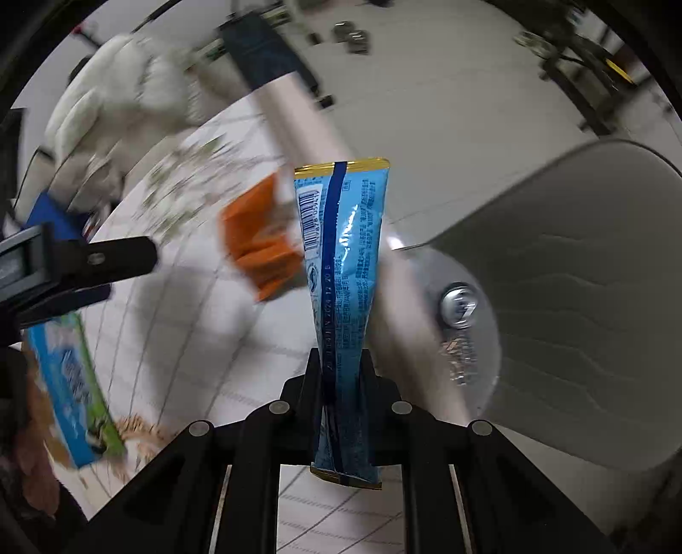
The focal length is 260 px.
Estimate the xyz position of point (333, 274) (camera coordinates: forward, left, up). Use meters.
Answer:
(0.094, 0.002, 0.005)

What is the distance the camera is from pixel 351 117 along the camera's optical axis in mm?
912

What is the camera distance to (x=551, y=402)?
0.247 m

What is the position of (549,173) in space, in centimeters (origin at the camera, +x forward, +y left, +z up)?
(17.2, -20.1, 11.0)

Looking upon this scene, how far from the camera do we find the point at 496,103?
0.795 m

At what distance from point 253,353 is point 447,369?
0.166m

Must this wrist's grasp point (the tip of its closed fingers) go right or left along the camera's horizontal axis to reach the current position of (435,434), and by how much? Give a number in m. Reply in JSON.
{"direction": "right", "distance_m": 0.025}

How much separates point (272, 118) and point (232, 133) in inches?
1.85

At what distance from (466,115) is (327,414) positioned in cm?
119.0

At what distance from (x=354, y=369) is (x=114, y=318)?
353 millimetres

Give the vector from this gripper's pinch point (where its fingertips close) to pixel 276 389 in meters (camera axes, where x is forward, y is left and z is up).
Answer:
(0.084, 0.055, -0.051)

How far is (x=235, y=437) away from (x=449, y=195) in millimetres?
958

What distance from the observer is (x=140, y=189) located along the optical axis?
254 millimetres

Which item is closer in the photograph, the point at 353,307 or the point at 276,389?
the point at 353,307

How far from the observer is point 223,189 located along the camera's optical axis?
22.6 cm

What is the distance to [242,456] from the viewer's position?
51 millimetres

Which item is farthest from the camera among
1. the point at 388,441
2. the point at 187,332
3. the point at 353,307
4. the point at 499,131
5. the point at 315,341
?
the point at 499,131

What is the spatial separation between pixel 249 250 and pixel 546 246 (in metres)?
0.290

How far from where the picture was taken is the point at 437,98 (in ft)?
2.776

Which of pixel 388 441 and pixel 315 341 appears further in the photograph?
pixel 315 341

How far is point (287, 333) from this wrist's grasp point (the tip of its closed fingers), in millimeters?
93

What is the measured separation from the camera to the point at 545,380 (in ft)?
0.870

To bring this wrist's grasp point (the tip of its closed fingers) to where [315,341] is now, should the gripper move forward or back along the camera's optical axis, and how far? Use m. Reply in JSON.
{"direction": "forward", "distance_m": 0.078}

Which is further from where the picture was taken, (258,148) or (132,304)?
(132,304)

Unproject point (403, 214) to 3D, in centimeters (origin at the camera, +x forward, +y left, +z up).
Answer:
(86.3, -22.1, 25.8)

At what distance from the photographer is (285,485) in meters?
0.211

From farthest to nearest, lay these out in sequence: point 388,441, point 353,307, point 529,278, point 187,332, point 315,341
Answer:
point 529,278 > point 187,332 > point 315,341 > point 353,307 > point 388,441
